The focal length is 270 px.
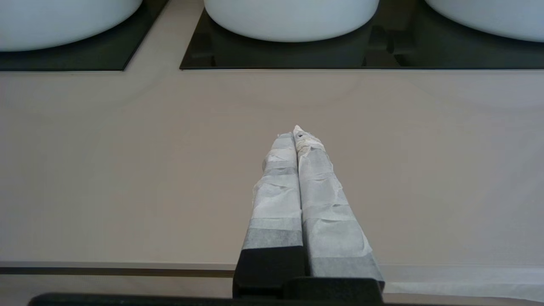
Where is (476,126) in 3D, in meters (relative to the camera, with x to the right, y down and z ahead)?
(0.227, -0.031, 0.303)

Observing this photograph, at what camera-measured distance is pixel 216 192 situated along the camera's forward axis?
262 millimetres

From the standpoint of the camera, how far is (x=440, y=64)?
37.2cm

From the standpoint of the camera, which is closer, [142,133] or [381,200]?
[381,200]

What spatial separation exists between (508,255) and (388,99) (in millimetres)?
195

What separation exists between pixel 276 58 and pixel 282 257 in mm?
358

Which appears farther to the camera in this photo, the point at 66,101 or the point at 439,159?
the point at 66,101

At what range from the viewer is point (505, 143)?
288 mm

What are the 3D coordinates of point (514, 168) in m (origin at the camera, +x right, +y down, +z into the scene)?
(0.238, 0.014, 0.268)

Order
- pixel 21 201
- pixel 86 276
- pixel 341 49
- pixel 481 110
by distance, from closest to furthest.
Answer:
pixel 86 276
pixel 21 201
pixel 481 110
pixel 341 49

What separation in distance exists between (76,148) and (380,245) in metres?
0.33

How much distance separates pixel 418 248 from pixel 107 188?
291 mm

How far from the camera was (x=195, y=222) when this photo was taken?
243 millimetres

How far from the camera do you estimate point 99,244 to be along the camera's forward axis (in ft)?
0.77

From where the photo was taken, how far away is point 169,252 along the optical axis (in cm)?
22.8

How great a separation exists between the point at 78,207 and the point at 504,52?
566 mm

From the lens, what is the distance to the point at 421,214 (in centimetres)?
24.2

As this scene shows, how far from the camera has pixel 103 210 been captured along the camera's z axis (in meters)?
0.25

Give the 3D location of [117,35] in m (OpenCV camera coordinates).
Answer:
(-0.256, -0.196, 0.446)

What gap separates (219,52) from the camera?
15.84 inches

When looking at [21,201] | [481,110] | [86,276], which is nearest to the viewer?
[86,276]

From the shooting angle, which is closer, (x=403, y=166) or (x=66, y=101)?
(x=403, y=166)

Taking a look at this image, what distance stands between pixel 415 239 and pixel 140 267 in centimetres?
22.9
